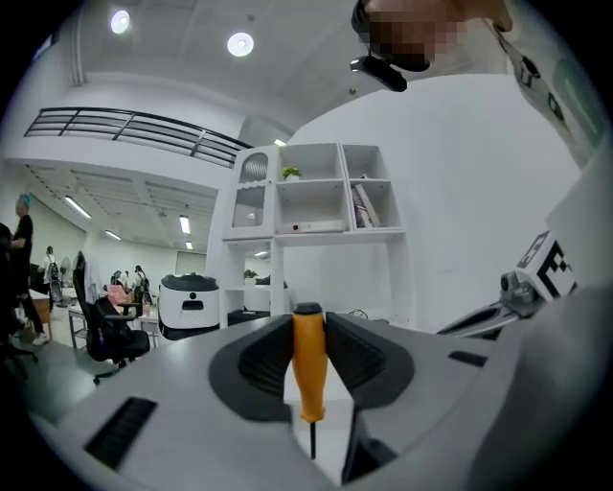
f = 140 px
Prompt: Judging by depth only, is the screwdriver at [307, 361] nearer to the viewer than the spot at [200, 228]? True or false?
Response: true

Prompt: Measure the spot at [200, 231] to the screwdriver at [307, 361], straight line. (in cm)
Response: It comes to 507.8 centimeters.

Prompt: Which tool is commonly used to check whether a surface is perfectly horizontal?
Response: A spirit level

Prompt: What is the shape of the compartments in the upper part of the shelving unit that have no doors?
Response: Roughly rectangular

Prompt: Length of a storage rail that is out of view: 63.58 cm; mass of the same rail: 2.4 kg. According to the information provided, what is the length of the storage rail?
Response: 63.58 cm

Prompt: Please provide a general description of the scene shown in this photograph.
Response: The photograph is a wide-angle view from a gripper that is holding a tool with an orange handle. Behind it stands a white shelving unit against a white wall, in a bright, high-ceilinged indoor space with a railed upper level. On the left, several people, a black office chair and other furniture are visible in the background.

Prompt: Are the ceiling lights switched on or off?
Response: The ceiling lights are switched on.

